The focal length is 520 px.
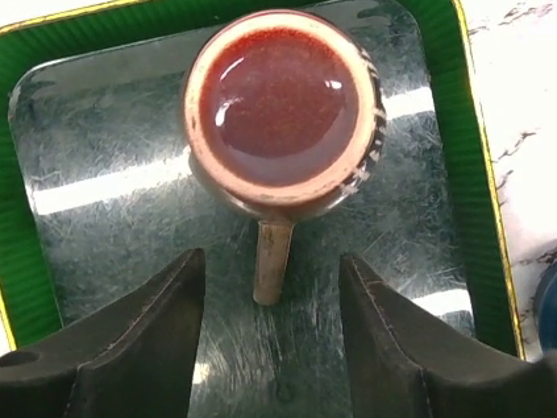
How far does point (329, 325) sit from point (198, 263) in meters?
0.09

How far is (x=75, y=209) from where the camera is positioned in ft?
0.68

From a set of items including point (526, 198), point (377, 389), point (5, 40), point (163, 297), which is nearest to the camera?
point (377, 389)

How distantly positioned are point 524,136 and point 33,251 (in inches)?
7.84

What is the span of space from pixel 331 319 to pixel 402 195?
57 mm

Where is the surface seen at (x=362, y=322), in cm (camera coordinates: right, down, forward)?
(1.5, 2.1, 9.4)

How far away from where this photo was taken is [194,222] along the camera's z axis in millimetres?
206

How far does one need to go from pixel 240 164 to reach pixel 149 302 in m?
0.03

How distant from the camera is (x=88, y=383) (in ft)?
0.21

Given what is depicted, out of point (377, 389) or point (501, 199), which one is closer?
point (377, 389)

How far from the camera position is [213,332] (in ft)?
0.69

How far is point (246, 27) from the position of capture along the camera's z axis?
0.361ft

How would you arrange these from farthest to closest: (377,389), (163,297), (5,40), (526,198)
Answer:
(526,198) → (5,40) → (163,297) → (377,389)

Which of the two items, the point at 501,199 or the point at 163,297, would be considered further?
the point at 501,199

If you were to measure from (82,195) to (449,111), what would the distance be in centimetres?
14.6

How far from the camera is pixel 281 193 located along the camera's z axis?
0.11m

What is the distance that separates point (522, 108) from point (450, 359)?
15.9 centimetres

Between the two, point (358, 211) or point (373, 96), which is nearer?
point (373, 96)

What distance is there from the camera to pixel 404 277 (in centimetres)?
20.6

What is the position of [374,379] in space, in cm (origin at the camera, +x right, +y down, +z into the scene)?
(1.5, 2.6, 7.8)

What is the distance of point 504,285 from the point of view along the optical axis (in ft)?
0.61

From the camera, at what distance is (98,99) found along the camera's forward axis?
0.661 ft

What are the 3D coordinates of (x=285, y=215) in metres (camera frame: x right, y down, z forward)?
(0.002, 0.001, 0.118)
